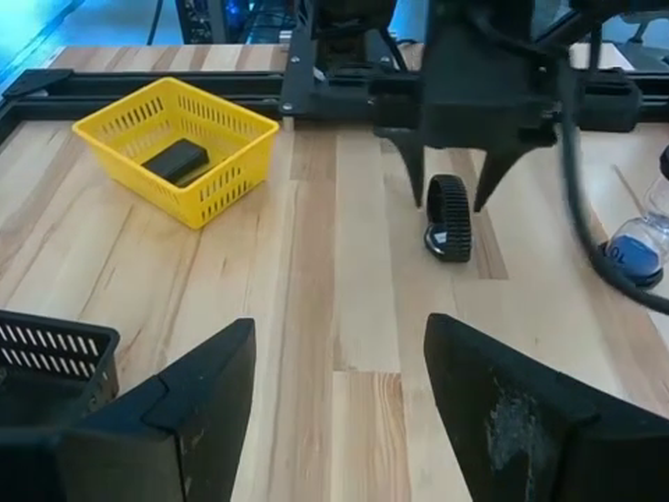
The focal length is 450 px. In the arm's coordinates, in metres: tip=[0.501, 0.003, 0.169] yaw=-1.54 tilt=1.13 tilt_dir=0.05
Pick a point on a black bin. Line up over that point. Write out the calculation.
Black bin: at (4, 368)
Going straight down, the gripper lands: below the image
Gap right in the image ≈ -0.214 m
Gap up in the image ≈ 0.091 m
Image right, in the arm's axes = (cos(yaw), sin(yaw)) = (cos(-1.54), sin(-1.54)) = (0.031, -1.000)
Image up, in the arm's axes = (-sin(yaw), cos(yaw)) = (1.000, 0.031)
Move = gap right · image right + gap up · image up = -0.214 · (0.031, -1.000) + 0.091 · (1.000, 0.031) = (0.084, 0.217) m
Goal = tip + move = (0.501, 0.003) + (0.084, 0.217) = (0.585, 0.220) m
Distance to move = √(0.084² + 0.217²) = 0.233 m
Already lined up (within 0.02 m)? 0.233 ≥ 0.02, so no
